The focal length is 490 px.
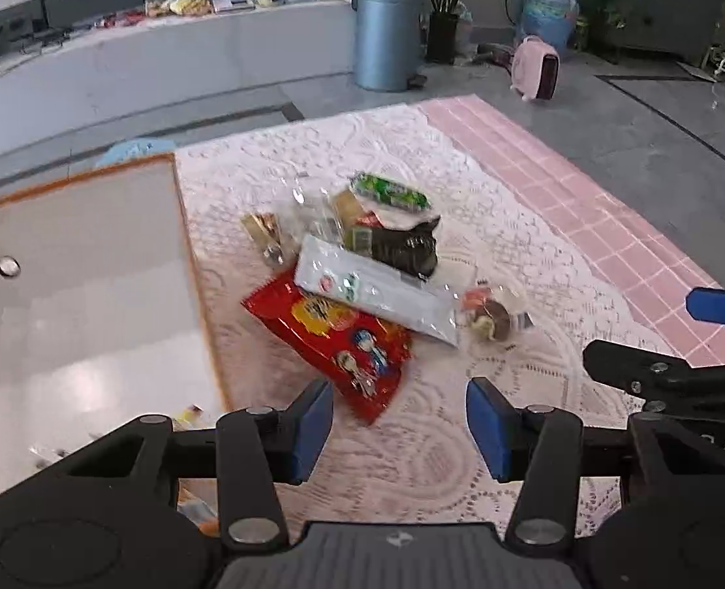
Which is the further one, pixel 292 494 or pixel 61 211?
pixel 61 211

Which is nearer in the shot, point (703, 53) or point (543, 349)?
point (543, 349)

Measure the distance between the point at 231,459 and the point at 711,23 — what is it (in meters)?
3.876

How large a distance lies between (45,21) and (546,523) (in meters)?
2.085

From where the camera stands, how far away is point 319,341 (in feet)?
1.094

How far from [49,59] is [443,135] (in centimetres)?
142.5

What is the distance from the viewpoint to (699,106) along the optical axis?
200.5 cm

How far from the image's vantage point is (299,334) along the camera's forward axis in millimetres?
332

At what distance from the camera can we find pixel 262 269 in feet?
1.428

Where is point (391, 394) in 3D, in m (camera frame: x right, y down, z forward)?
(0.020, 0.071, 0.343)

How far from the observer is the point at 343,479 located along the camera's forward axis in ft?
0.997

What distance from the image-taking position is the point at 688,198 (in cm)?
133.1

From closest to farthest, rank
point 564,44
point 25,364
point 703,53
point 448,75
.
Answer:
point 25,364, point 448,75, point 564,44, point 703,53

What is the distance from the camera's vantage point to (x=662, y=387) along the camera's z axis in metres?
0.138

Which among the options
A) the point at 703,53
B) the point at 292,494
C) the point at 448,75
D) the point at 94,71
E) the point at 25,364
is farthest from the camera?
the point at 703,53

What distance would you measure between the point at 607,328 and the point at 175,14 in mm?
1723

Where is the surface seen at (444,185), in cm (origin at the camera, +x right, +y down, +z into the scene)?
(9.4, -12.5, 54.5)

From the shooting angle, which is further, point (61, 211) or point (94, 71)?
point (94, 71)

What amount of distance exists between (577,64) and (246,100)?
67.30 inches

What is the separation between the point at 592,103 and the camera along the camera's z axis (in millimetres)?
1794

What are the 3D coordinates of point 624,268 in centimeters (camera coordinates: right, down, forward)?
(27.4, -2.5, 46.0)

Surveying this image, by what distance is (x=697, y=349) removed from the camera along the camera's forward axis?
386 mm

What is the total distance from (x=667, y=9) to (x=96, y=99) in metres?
3.064
